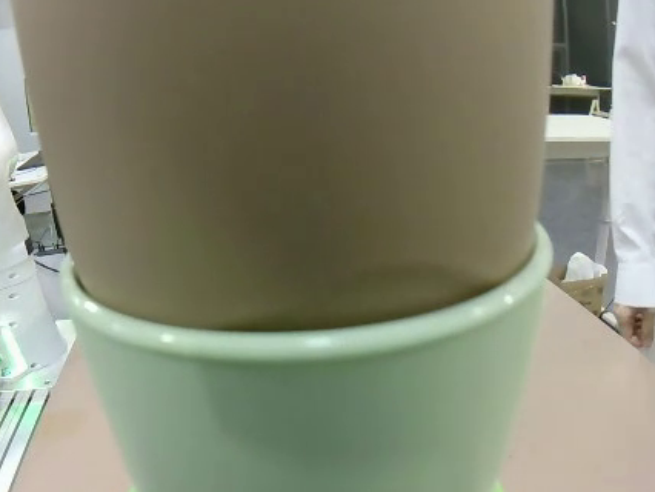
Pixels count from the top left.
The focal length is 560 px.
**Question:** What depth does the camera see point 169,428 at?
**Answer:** 0.064 m

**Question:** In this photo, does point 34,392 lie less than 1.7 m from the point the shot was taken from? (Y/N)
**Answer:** Y

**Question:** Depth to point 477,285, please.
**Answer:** 0.063 m

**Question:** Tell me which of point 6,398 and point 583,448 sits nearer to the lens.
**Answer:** point 583,448

